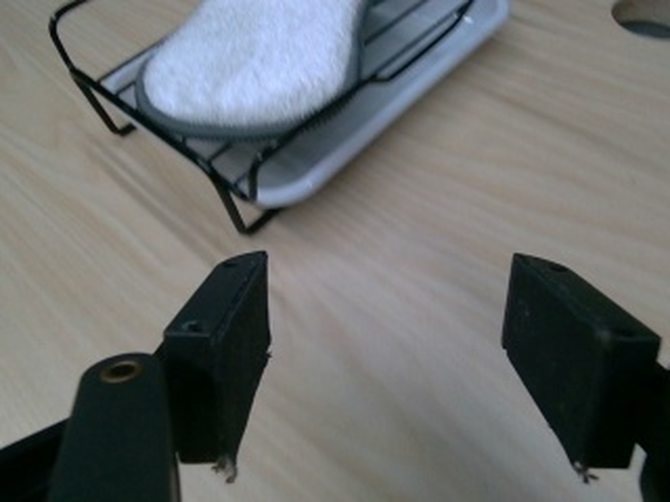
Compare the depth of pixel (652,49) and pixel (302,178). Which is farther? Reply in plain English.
Out of pixel (652,49) and pixel (302,178), the one further from the camera is pixel (652,49).
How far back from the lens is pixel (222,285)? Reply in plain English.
Pixel (222,285) has a depth from the camera of 86 millimetres.
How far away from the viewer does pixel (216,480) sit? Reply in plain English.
Pixel (216,480) has a depth from the camera of 150 millimetres.
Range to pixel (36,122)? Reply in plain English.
From where the picture was taken, pixel (36,122) is about 258 millimetres away.
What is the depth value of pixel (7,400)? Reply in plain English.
In this image, the depth of pixel (7,400) is roughly 173 millimetres.
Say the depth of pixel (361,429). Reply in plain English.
The estimated depth of pixel (361,429) from the camera is 154 millimetres.
